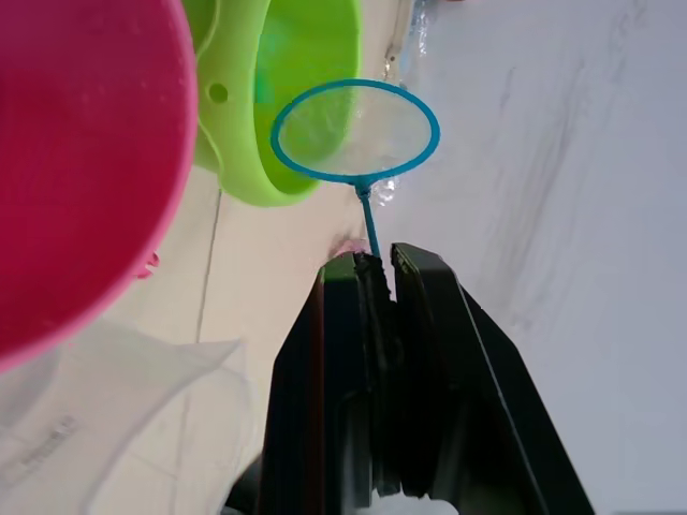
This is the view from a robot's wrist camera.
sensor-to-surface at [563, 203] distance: 57.8 centimeters
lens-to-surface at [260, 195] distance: 18.9 centimeters
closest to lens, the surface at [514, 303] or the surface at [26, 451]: the surface at [26, 451]
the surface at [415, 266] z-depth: 7.3 centimeters
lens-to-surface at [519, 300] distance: 60.9 centimeters
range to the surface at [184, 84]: 11.9 centimeters
